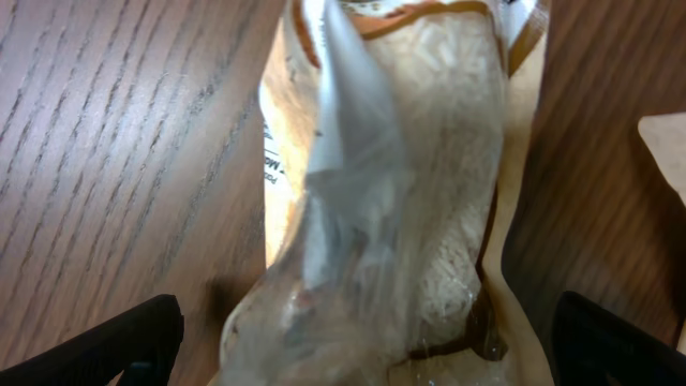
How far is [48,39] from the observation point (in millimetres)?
95

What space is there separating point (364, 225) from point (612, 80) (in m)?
0.109

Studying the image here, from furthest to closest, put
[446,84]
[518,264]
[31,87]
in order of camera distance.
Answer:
[518,264]
[31,87]
[446,84]

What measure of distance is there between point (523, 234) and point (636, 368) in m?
0.055

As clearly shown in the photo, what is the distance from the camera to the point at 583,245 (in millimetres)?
120

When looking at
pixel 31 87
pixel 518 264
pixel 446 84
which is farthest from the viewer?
pixel 518 264

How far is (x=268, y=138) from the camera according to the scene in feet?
0.332

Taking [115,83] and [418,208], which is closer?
[418,208]

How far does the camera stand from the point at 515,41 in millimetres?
91

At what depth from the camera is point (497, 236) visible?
0.319ft

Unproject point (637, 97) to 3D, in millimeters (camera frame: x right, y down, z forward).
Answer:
(97, -32, 115)

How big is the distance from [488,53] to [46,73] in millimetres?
115

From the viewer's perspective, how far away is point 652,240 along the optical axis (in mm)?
122

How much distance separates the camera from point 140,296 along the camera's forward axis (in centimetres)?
10.7

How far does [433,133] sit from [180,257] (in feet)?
0.277

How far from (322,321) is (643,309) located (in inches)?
5.01

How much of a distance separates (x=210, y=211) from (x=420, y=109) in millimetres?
72

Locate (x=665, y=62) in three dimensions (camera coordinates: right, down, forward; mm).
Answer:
(105, -43, 114)

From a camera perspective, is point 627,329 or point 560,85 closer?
point 627,329

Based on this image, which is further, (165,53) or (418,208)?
(165,53)

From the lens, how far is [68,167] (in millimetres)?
100

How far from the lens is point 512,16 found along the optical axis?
0.297 ft

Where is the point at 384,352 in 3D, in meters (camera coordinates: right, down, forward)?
(0.009, 0.037, 0.080)
